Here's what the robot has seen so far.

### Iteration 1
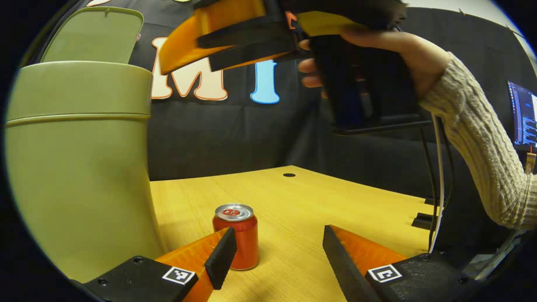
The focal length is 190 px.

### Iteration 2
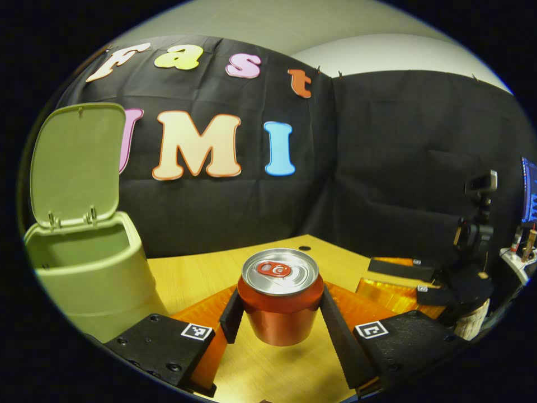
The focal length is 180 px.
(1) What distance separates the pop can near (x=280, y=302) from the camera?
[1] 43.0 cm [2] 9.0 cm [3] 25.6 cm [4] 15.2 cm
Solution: 2
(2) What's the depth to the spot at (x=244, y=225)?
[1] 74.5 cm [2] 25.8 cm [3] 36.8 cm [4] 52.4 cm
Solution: 1
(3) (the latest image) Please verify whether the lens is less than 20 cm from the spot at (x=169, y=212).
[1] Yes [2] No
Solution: 2
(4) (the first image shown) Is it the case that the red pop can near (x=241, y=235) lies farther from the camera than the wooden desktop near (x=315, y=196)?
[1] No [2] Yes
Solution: 1
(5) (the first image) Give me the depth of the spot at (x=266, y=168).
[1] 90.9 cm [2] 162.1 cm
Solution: 1
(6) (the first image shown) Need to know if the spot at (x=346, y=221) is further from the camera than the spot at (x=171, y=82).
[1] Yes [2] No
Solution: 2
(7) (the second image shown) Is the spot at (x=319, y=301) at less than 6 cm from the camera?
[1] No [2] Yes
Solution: 1
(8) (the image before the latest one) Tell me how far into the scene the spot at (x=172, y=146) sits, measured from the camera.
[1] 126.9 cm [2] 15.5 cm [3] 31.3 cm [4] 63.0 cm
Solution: 4
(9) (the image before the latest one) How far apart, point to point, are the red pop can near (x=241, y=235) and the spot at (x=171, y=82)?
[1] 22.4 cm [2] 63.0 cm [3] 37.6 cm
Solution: 2
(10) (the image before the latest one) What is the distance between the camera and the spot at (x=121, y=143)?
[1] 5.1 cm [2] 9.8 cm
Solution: 2
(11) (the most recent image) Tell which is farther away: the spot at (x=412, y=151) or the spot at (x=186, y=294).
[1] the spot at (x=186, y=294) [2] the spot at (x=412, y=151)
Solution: 2
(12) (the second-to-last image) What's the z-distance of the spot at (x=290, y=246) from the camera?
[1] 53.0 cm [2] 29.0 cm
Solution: 2
